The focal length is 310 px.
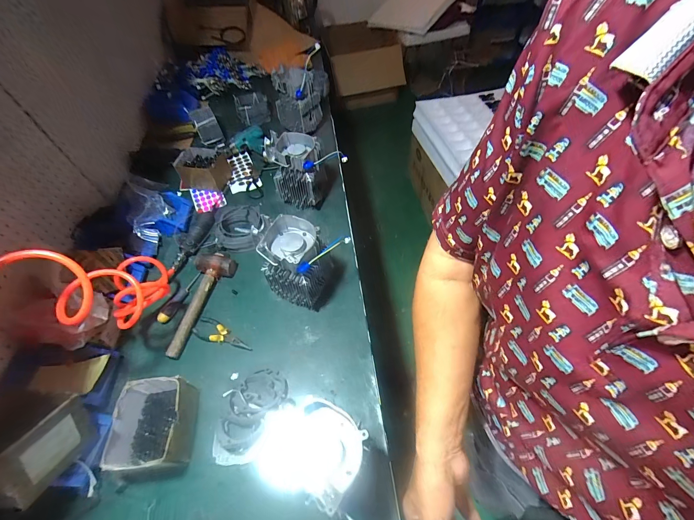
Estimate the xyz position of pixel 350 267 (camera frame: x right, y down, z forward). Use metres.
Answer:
(0.009, 0.019, 0.847)

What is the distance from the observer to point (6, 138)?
0.685m

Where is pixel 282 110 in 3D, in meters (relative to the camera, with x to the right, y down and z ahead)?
(-0.231, -0.536, 1.109)

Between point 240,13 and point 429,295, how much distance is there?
4.997 ft

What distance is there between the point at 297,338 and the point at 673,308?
2.192 feet

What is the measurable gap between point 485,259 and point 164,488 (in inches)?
27.64

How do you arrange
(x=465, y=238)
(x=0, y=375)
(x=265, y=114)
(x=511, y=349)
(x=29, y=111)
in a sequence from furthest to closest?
(x=265, y=114)
(x=29, y=111)
(x=0, y=375)
(x=465, y=238)
(x=511, y=349)

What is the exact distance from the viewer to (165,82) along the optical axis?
1205mm

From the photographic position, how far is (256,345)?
723mm

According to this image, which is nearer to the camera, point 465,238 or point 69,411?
point 465,238

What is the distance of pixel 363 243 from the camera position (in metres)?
2.168

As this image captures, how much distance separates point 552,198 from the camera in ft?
0.644

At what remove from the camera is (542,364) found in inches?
9.02

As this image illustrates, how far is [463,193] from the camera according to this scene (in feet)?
1.019

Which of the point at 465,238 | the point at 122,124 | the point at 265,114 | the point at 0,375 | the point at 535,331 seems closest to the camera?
the point at 535,331

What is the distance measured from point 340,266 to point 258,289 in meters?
0.228

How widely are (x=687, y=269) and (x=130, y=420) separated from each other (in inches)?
31.80

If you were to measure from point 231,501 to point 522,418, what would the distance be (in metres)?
0.538

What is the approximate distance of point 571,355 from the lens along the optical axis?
206 millimetres

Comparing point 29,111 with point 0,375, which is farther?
point 29,111

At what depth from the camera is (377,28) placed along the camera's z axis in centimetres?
212.5

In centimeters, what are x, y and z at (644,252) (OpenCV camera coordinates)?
(15.6, -0.4, 16.2)

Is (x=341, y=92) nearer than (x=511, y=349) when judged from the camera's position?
No
